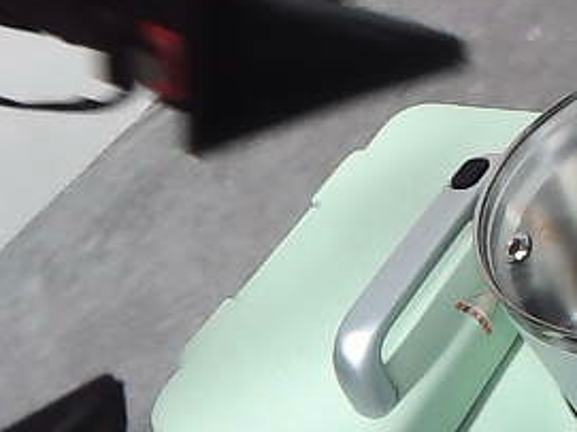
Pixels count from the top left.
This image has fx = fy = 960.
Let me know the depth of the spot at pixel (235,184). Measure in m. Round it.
The camera is 0.83 m from the spot at pixel (235,184).
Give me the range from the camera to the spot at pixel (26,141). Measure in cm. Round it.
Approximately 157 cm.
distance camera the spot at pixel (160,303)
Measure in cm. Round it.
Estimated at 76 cm.
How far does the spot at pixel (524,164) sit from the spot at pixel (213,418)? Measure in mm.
Around 201 mm.
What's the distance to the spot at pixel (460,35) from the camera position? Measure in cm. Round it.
Approximately 81 cm.
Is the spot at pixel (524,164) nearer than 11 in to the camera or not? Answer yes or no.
no
